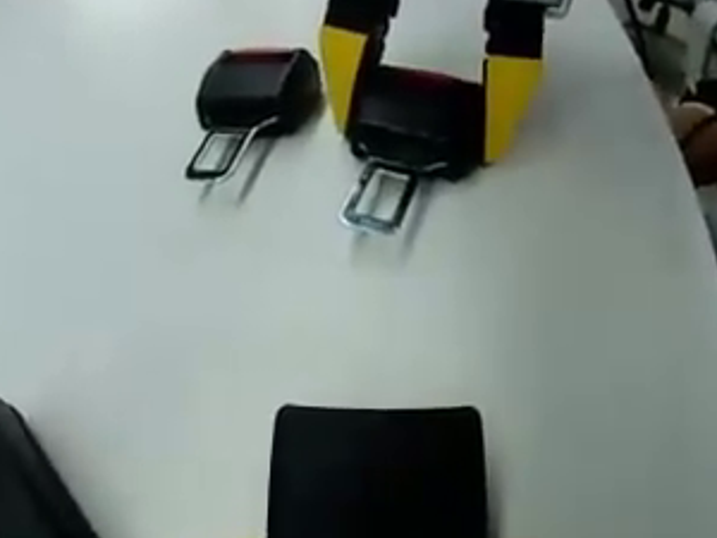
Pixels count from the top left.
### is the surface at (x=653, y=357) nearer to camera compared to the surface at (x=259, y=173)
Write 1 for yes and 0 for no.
1

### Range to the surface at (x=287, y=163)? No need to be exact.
Roughly 216 mm.

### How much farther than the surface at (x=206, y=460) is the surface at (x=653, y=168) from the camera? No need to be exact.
Roughly 71 mm.

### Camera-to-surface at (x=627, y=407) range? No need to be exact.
Roughly 145 mm.

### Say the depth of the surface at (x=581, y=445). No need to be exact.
Roughly 139 mm.

